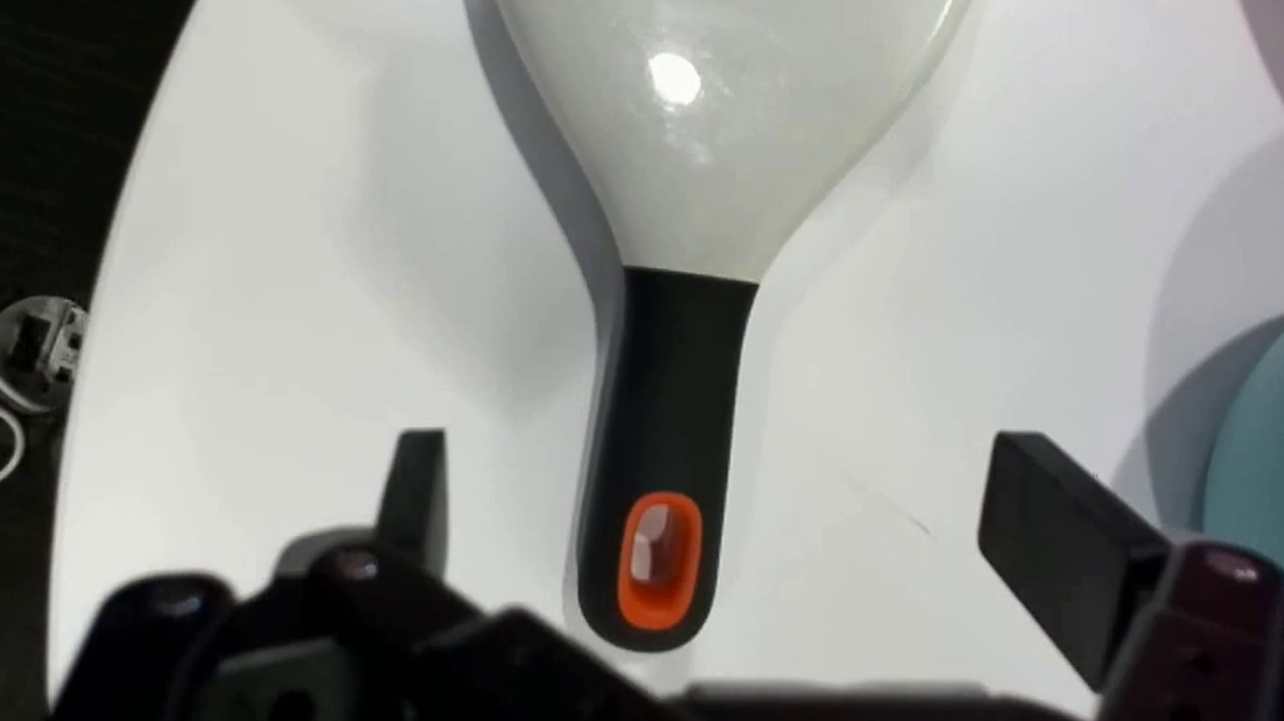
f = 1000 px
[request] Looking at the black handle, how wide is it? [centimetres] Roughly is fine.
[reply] 4 cm
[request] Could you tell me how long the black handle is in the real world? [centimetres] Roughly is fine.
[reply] 10 cm
